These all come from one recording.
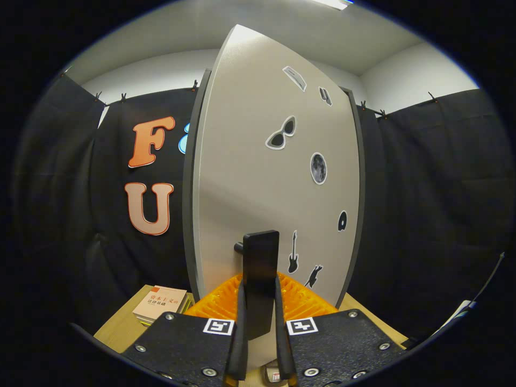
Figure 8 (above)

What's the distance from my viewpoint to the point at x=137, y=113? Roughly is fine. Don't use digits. seven hundred sixty-eight millimetres
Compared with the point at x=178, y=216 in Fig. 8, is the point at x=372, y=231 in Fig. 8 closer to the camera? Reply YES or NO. NO
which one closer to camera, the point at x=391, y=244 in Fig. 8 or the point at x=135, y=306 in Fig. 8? the point at x=135, y=306 in Fig. 8
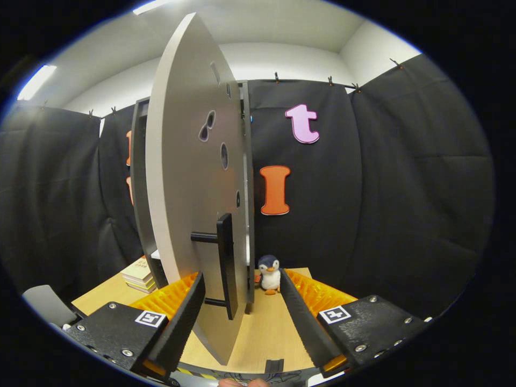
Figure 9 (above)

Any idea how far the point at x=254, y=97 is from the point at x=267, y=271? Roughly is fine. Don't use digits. one thousand eighty-nine millimetres
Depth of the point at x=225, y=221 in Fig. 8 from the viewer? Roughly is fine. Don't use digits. one hundred fifty-one millimetres
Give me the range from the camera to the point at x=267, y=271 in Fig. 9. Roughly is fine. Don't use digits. six hundred ninety-six millimetres
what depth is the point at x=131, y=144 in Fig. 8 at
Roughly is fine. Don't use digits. seven hundred fifty-four millimetres
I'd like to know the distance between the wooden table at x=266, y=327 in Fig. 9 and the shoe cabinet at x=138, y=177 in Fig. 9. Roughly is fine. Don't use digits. seven hundred sixty-two millimetres
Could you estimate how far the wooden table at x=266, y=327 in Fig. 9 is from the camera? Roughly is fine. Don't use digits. four hundred sixty-one millimetres
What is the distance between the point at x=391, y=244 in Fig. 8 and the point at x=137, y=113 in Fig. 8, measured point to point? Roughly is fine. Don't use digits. one thousand eight hundred fifty-seven millimetres
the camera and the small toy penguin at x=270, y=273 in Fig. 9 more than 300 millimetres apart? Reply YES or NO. YES
